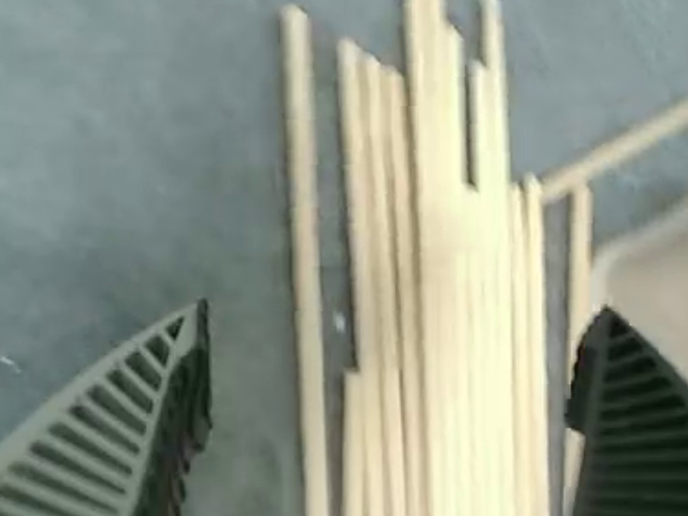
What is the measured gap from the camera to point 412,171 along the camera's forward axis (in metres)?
0.24

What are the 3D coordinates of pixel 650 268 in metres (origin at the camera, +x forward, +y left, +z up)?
(0.271, -0.096, -0.003)

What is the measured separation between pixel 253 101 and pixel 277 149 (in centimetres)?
1.4

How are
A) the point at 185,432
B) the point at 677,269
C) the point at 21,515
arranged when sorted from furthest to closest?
1. the point at 677,269
2. the point at 185,432
3. the point at 21,515

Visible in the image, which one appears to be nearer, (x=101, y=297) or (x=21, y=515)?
(x=21, y=515)

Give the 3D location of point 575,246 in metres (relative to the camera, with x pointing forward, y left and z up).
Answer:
(0.277, -0.075, 0.004)

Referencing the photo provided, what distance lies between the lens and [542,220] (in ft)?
0.89

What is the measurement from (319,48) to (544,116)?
89mm

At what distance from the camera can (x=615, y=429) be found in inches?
4.18

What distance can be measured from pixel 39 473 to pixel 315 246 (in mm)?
136

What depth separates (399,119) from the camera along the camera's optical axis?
0.24 m

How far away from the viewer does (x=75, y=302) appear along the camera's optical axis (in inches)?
7.27

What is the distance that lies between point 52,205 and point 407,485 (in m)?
0.12

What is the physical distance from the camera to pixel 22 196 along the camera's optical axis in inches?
7.05

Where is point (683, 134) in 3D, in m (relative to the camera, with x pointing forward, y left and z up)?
(0.318, -0.126, 0.047)

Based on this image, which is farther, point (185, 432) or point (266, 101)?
point (266, 101)

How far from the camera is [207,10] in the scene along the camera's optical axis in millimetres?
209

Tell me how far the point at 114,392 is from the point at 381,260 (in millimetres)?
132

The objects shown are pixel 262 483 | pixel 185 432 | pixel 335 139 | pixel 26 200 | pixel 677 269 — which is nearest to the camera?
pixel 185 432

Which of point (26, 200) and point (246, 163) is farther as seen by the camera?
point (246, 163)

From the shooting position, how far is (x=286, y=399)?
0.21 m

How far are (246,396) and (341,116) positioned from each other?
8.1 centimetres

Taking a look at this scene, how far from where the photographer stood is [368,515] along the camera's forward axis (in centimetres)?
22.2
